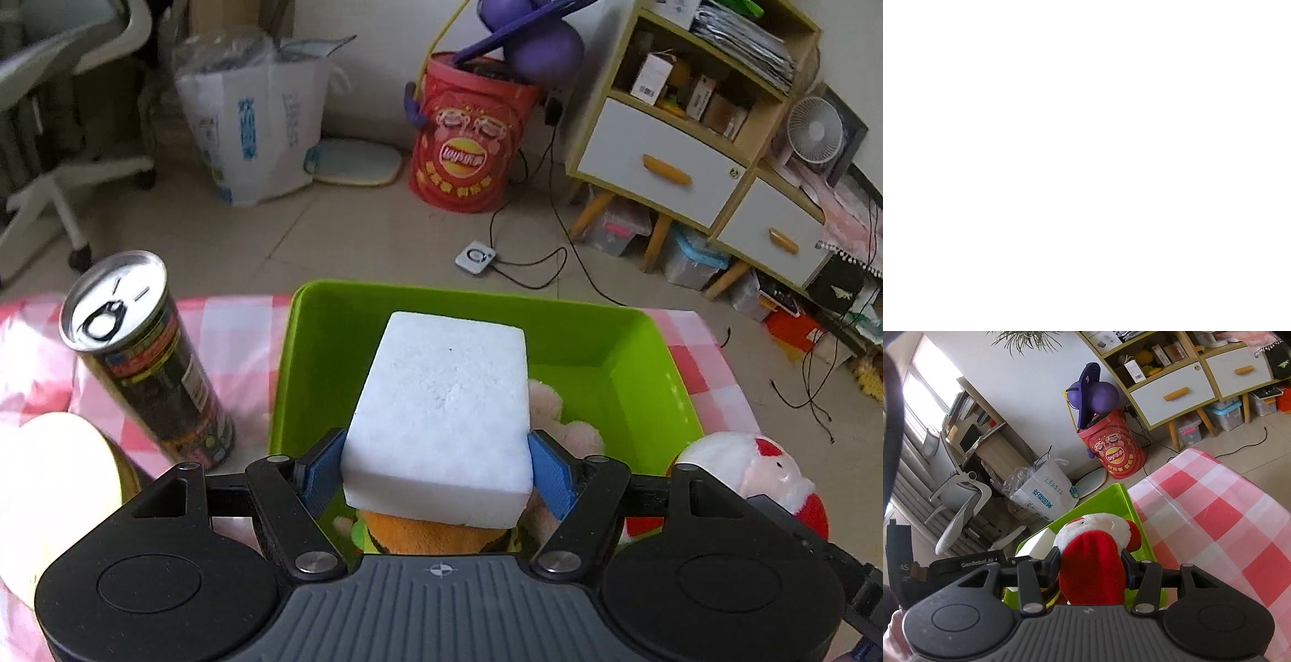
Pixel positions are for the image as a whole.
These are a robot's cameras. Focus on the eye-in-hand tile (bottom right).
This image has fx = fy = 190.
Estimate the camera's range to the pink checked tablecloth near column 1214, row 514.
218mm
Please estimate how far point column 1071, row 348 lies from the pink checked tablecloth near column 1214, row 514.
1053mm
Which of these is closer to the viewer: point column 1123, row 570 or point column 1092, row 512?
point column 1123, row 570
